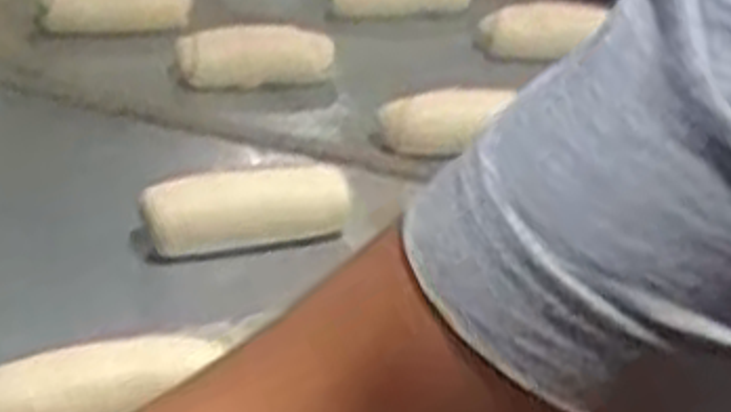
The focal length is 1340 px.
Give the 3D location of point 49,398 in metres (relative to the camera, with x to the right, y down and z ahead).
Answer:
(-0.118, 0.072, 0.491)

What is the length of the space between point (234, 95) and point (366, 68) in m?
0.084

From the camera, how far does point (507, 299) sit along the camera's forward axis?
238 millimetres

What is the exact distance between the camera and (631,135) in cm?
23.6

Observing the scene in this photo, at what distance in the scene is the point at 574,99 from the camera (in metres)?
0.250

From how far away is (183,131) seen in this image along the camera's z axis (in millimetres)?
770

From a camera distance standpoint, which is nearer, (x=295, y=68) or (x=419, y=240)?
(x=419, y=240)

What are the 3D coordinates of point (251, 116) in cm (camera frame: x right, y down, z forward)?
(-7.0, -5.4, 81.2)

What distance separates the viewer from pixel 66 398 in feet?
1.619

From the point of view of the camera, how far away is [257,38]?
0.842 metres

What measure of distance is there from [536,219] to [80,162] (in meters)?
0.530

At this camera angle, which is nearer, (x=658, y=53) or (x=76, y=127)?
(x=658, y=53)

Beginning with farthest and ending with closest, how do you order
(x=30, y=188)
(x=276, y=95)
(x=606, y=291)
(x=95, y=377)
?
1. (x=276, y=95)
2. (x=30, y=188)
3. (x=95, y=377)
4. (x=606, y=291)

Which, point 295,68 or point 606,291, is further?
point 295,68

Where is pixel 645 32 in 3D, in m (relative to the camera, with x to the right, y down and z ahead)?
(0.051, -0.031, 0.246)

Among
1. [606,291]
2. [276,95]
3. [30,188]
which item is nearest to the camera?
[606,291]

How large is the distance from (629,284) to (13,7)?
2.763 ft

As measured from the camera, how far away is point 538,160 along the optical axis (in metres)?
0.244

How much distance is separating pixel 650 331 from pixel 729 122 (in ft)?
0.123

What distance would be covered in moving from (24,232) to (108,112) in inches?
3.26

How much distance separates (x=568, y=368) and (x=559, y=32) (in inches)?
26.56

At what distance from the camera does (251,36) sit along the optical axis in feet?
2.744

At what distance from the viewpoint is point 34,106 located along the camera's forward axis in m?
0.755
